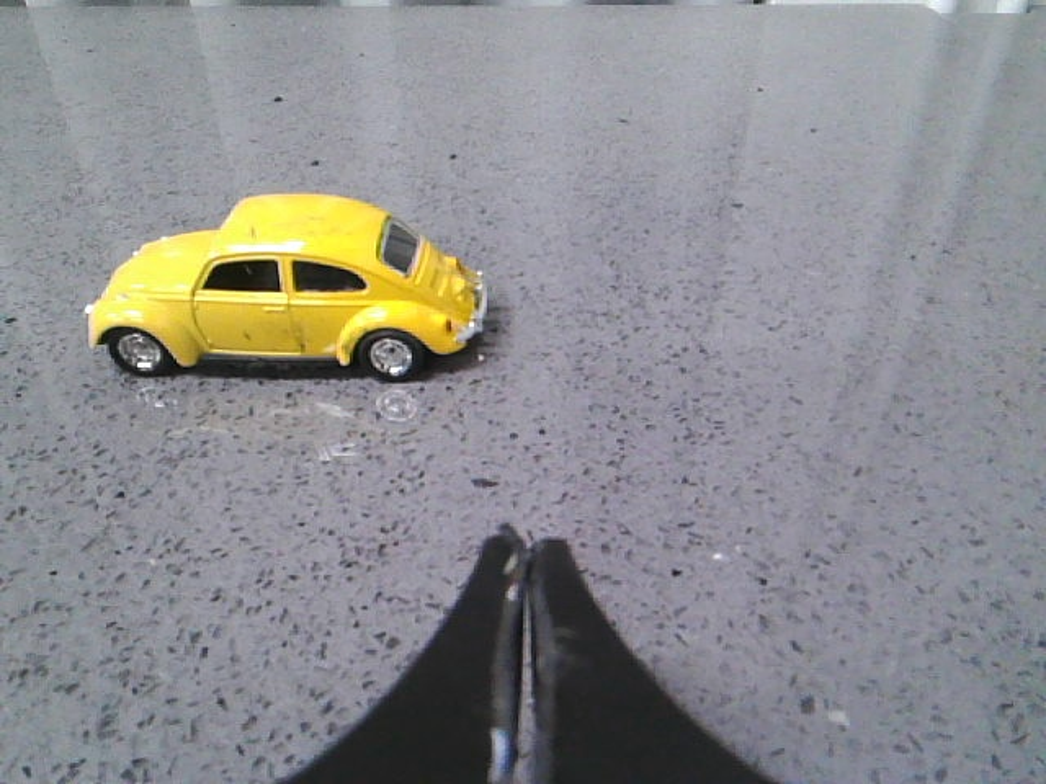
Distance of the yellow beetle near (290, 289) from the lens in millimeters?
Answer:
Close to 216 mm.
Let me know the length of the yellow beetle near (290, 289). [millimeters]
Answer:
around 108 mm
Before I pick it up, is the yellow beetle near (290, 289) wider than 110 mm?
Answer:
nope
